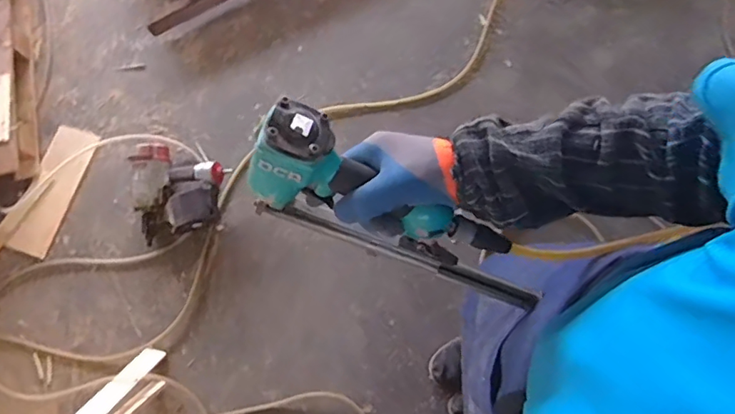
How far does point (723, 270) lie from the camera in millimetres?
284

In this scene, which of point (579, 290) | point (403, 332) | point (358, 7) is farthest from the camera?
point (358, 7)

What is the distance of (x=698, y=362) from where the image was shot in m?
0.276

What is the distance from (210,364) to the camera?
1.494 metres

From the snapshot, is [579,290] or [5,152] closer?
[579,290]

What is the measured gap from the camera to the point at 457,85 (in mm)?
1690

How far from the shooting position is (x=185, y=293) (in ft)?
5.218

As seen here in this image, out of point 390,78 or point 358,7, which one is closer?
point 390,78

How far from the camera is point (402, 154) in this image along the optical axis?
1.521ft

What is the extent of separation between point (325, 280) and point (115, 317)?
63.3 centimetres

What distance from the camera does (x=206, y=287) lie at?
156.5 cm

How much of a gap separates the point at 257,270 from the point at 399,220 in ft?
3.887

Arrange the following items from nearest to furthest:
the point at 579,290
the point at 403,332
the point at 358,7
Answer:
the point at 579,290, the point at 403,332, the point at 358,7

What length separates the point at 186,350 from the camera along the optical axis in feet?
4.903

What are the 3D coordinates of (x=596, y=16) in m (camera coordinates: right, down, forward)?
(0.734, -0.608, 1.670)

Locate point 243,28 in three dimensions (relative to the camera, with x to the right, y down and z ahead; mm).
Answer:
(-432, -621, 1821)

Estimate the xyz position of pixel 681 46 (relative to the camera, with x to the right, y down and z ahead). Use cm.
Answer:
(101.1, -51.7, 168.3)

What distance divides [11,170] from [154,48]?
0.597 m

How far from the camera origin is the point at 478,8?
1.744 meters

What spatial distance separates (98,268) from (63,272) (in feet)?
0.369

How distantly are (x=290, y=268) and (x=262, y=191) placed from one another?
3.790 feet

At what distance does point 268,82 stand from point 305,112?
1.378 meters
